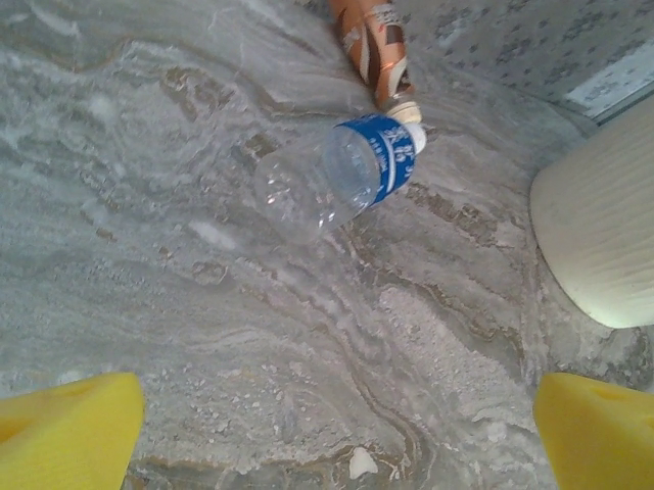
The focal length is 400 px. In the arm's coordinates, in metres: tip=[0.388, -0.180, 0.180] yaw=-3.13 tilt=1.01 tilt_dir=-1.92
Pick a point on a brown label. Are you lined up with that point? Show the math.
Brown label: pixel (373, 49)
Spot straight below the gripper: (191, 425)
Offset right in the image ≈ 0.106 m
Offset up in the image ≈ 0.323 m
Image right, in the arm's axes = (cos(yaw), sin(yaw)) = (cos(-3.13), sin(-3.13)) = (-1.000, -0.012)
Image up, in the arm's axes = (-sin(yaw), cos(yaw)) = (0.012, -1.000)
Move = offset right × image right + offset up × image up = 0.106 × (-1.000, -0.012) + 0.323 × (0.012, -1.000) = (-0.102, -0.324) m
Target = tip + move = (0.388, -0.180) + (-0.102, -0.324) = (0.286, -0.504) m
Length of the move = √((-0.102)² + (-0.324)²) = 0.340 m
Lined up (within 0.02 m)? 0.340 ≥ 0.02, so no
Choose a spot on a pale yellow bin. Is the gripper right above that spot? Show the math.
Pale yellow bin: pixel (603, 235)
Spot straight below the gripper: (191, 425)
Offset right in the image ≈ 0.358 m
Offset up in the image ≈ 0.179 m
Image right, in the arm's axes = (cos(yaw), sin(yaw)) = (cos(-3.13), sin(-3.13)) = (-1.000, -0.012)
Image up, in the arm's axes = (-sin(yaw), cos(yaw)) = (0.012, -1.000)
Move = offset right × image right + offset up × image up = 0.358 × (-1.000, -0.012) + 0.179 × (0.012, -1.000) = (-0.356, -0.183) m
Target = tip + move = (0.388, -0.180) + (-0.356, -0.183) = (0.032, -0.363) m
Length of the move = √((-0.356)² + (-0.183)²) = 0.400 m
Lined up (within 0.02 m)? 0.400 ≥ 0.02, so no
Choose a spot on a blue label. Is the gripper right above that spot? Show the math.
Blue label: pixel (386, 153)
Spot straight below the gripper: (191, 425)
Offset right in the image ≈ 0.096 m
Offset up in the image ≈ 0.180 m
Image right, in the arm's axes = (cos(yaw), sin(yaw)) = (cos(-3.13), sin(-3.13)) = (-1.000, -0.012)
Image up, in the arm's axes = (-sin(yaw), cos(yaw)) = (0.012, -1.000)
Move = offset right × image right + offset up × image up = 0.096 × (-1.000, -0.012) + 0.180 × (0.012, -1.000) = (-0.094, -0.181) m
Target = tip + move = (0.388, -0.180) + (-0.094, -0.181) = (0.294, -0.361) m
Length of the move = √((-0.094)² + (-0.181)²) = 0.204 m
Lined up (within 0.02 m)? 0.204 ≥ 0.02, so no
